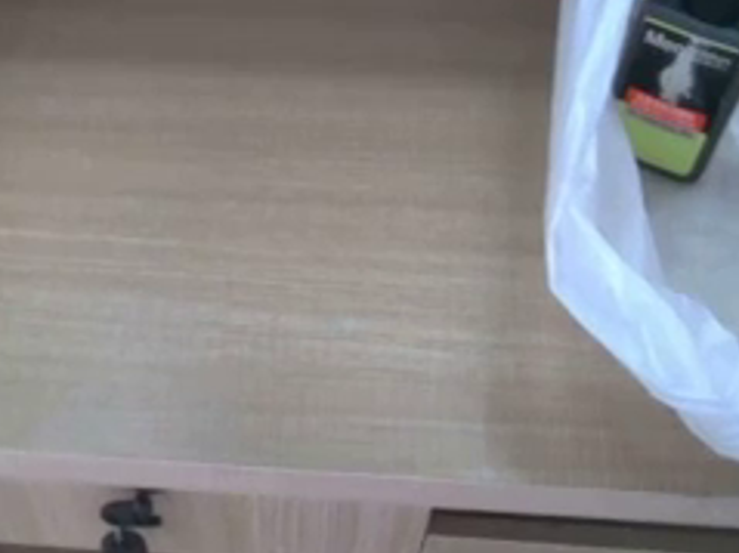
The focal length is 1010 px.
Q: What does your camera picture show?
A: It shows a wood-grain surface with a white plastic bag on the right holding a dark, labelled container.
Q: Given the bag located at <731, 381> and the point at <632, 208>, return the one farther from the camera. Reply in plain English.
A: The point at <632, 208> is more distant.
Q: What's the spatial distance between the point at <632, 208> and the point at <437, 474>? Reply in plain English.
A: They're about 156 mm apart.
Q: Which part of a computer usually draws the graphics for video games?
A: The graphics card, or GPU.
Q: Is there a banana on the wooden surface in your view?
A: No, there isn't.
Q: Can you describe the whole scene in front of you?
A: I'm looking down at a light brown, wood-grain surface that is mostly empty. On the right is an open white plastic bag with a dark container inside that has a black, red and green label. Below the front edge of the surface, there's a small black fitting at the lower left and a dark gap to the right of it.
